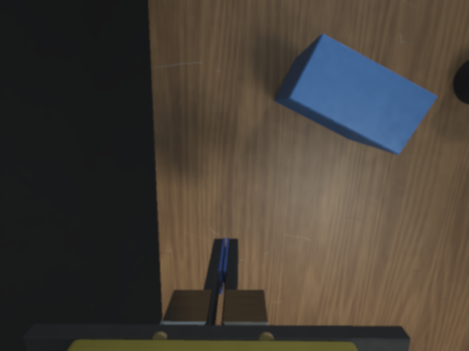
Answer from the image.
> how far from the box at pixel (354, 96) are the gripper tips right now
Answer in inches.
4.4 inches
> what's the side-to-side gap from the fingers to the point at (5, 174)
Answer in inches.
12.5 inches to the left
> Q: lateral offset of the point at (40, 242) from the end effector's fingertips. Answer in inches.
12.5 inches to the left
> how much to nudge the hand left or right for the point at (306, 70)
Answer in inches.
1.7 inches to the right
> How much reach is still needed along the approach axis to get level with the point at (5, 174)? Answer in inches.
8.1 inches
